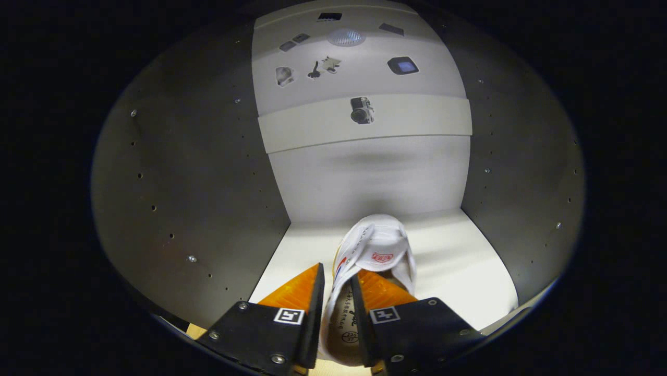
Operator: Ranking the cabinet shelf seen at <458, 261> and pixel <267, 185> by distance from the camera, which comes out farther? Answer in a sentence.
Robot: Comparing how far the cabinet shelf seen at <458, 261> and pixel <267, 185> are from the camera, the farther is pixel <267, 185>.
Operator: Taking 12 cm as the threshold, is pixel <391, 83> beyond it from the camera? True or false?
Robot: True
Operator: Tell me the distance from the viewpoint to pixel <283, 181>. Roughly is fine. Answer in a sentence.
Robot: The depth of pixel <283, 181> is 30 cm.
